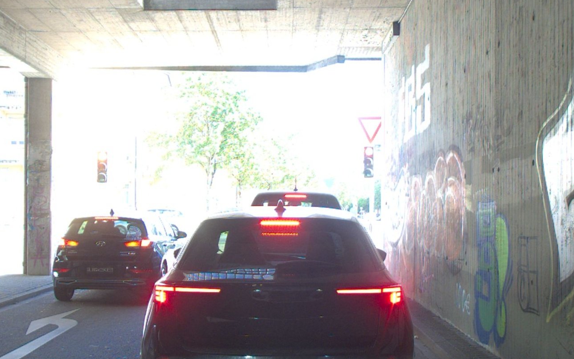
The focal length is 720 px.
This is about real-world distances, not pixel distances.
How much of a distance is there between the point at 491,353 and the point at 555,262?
1867mm

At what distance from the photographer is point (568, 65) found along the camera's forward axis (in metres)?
5.56

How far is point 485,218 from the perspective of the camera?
784 cm

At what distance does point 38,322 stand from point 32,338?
3.49ft

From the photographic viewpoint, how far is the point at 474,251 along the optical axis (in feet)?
27.2

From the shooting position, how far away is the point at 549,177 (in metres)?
6.00

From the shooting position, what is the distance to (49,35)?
14430mm

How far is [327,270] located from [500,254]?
350 centimetres

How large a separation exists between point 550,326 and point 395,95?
900 cm

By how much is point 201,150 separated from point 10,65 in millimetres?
39591

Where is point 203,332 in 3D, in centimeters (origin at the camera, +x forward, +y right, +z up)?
(427, -50, -87)

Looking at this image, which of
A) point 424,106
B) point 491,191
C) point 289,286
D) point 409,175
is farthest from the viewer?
point 409,175

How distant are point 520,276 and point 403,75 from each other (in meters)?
7.30

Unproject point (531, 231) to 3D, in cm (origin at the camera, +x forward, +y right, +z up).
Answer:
(639, 220, -45)

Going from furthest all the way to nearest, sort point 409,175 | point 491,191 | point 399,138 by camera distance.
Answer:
1. point 399,138
2. point 409,175
3. point 491,191

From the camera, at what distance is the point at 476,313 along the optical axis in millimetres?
8167

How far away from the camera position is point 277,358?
13.5 ft

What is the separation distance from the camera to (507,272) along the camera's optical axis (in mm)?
7144

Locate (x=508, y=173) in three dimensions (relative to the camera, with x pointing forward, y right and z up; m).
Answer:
(7.12, 2.20, 0.06)

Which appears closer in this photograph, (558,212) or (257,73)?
(558,212)

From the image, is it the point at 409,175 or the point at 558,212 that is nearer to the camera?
the point at 558,212

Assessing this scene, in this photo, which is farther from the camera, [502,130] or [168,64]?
[168,64]

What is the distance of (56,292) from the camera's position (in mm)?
11858
